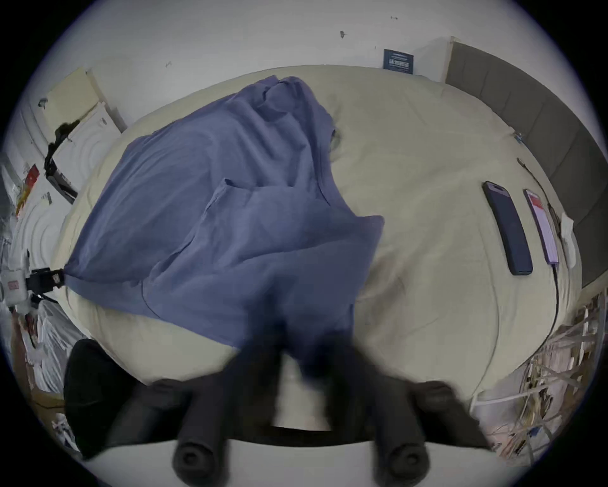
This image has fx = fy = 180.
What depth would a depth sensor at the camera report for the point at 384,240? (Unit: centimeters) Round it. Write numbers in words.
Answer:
Fifteen centimetres
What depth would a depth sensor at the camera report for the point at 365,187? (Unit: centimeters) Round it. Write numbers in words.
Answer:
Eighteen centimetres
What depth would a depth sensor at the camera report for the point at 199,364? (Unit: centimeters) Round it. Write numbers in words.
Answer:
Twelve centimetres
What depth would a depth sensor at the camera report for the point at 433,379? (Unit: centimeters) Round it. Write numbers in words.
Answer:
Ten centimetres
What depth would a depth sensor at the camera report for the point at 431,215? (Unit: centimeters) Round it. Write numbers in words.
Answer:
Sixteen centimetres
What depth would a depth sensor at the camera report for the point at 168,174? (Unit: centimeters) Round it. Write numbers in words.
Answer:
Twenty-three centimetres
